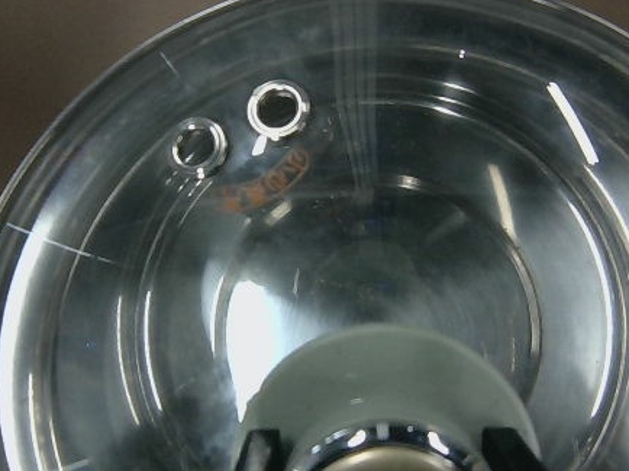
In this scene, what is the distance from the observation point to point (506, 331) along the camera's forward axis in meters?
0.279

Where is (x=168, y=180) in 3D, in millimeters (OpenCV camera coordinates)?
(-50, -19, 233)

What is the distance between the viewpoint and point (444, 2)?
19.4cm

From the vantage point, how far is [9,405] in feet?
0.667

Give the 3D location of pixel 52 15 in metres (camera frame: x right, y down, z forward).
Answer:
(-0.121, -0.102, 0.312)

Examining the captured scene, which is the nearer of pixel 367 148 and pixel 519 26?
pixel 519 26

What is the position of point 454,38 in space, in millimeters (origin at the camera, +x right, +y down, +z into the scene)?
(43, -61, 204)

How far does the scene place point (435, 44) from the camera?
208 millimetres

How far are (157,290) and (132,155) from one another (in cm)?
6.5

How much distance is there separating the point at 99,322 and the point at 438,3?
0.153 metres

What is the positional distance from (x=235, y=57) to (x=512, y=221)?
12.9 cm

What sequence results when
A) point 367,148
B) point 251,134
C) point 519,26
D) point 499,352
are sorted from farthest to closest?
1. point 499,352
2. point 367,148
3. point 251,134
4. point 519,26

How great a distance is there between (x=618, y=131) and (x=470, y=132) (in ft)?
0.183

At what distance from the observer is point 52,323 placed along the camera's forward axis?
0.701 feet

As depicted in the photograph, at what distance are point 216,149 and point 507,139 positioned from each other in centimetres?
10.5

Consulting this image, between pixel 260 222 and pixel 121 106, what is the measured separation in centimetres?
8.5

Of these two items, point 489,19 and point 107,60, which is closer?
point 489,19

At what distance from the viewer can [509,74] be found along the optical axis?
0.683ft

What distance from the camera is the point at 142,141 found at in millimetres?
212

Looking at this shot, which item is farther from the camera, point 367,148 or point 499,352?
point 499,352

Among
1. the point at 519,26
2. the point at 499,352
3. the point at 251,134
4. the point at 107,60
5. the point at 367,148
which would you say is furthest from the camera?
the point at 107,60

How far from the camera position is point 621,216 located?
0.755 feet

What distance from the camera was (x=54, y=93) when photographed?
1.036 feet
